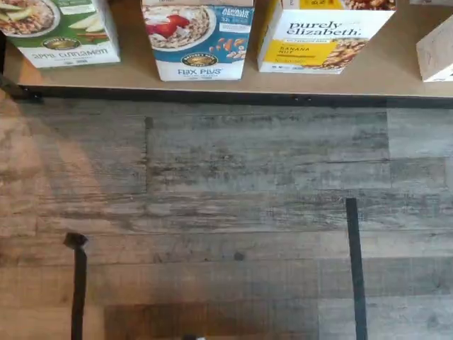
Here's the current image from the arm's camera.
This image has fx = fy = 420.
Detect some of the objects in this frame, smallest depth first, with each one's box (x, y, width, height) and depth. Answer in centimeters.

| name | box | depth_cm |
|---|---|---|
| purely elizabeth cereal box | [142, 0, 112, 81] | 53.4 |
| purely elizabeth cereal box | [258, 0, 138, 74] | 53.8 |
| purely elizabeth cereal box | [0, 0, 120, 68] | 54.2 |
| white cardboard box | [416, 16, 37, 66] | 64.4 |

